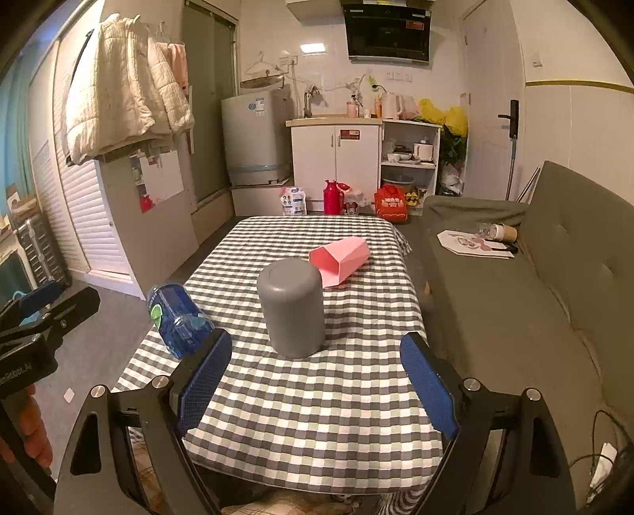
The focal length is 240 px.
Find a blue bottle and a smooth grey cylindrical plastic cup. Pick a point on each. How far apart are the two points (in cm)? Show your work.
Blue bottle: pixel (183, 326), depth ≈ 23.9 cm
Smooth grey cylindrical plastic cup: pixel (289, 285), depth ≈ 23.4 cm
Gap across the image ≈ 13.2 cm
Depth gap = 23.9 − 23.4 = 0.5 cm
Distance = √(gap across the image² + depth gap²) = √(13.2² + 0.5²) = 13.2 cm
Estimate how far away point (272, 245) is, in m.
0.518
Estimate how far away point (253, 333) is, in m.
0.311
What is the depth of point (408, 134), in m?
1.783
